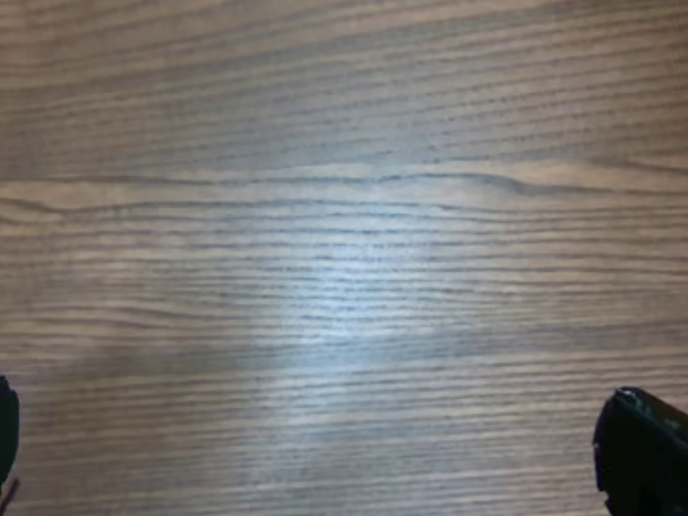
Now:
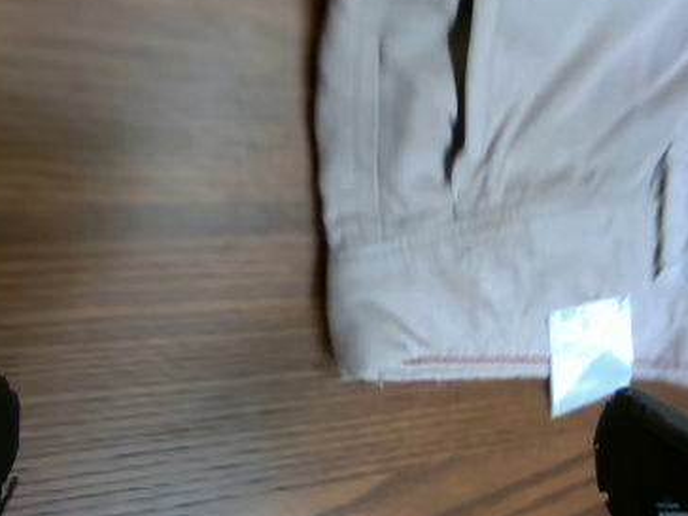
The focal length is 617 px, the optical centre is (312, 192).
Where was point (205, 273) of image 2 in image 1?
[421, 387]
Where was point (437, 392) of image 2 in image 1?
hidden
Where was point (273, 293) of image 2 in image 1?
[474, 404]
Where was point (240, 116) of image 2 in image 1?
[437, 270]
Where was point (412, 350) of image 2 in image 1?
hidden
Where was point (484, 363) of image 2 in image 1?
hidden
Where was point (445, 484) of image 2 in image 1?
out of view
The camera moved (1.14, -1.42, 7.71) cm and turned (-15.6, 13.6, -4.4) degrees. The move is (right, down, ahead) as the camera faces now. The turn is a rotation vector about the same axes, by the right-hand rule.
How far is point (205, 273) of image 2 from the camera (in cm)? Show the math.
In image 1: (421, 387)
Lens distortion: small
Corrected for the turn = (421, 387) rotated by (15.6, -13.6, 4.4) degrees = (263, 213)
Parallax in y = 213 − 273 = -60 px
Pixels from centre = 213 − 192 = 21 px
Depth = (focal length × move down − pixels from centre × move ahead) / parallax = (617 × (-1.42) − 21 × 7.71) / (-60) = (-876.14 − 161.91) / (-60) = -1038.05 / (-60) = 17.3 cm
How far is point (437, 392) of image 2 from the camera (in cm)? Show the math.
In image 1: hidden, so can't triangulate
Depth ≈ 20.7 cm
